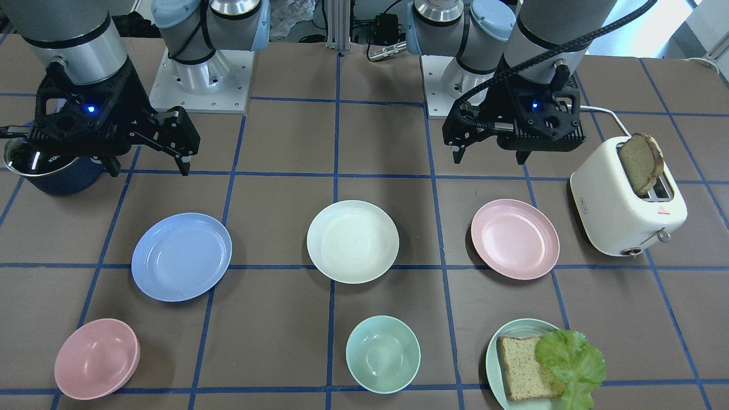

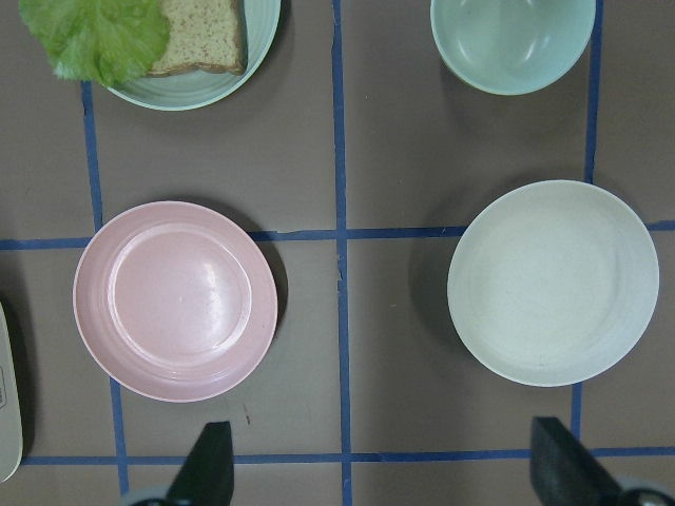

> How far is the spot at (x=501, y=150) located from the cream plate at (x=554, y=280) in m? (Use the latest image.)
Around 0.140 metres
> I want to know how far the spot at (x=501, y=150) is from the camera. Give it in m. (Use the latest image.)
Around 0.471 metres
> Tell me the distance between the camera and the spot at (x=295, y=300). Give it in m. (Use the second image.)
Around 0.497 metres
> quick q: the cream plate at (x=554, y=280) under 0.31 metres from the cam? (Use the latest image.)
Nope
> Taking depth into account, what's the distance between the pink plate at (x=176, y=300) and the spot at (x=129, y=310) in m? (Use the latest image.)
Around 0.050 metres
